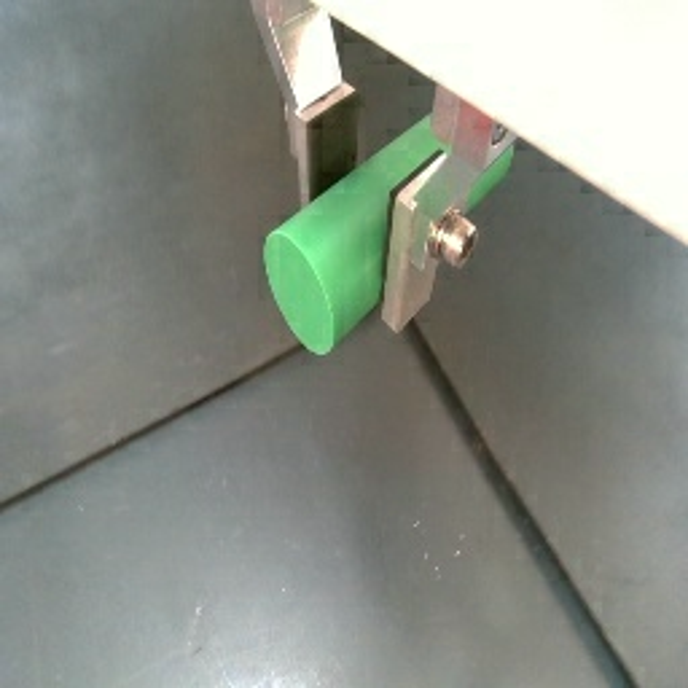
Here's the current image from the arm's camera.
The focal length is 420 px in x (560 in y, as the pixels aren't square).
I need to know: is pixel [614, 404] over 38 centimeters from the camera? no
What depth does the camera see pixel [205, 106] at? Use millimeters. Around 241 millimeters.
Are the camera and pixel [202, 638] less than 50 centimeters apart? yes
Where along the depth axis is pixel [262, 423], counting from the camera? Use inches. I'd estimate 10.4 inches.
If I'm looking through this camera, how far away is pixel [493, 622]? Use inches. It's roughly 8.4 inches from the lens.
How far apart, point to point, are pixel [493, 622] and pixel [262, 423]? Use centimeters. Around 15.3 centimeters, point to point.
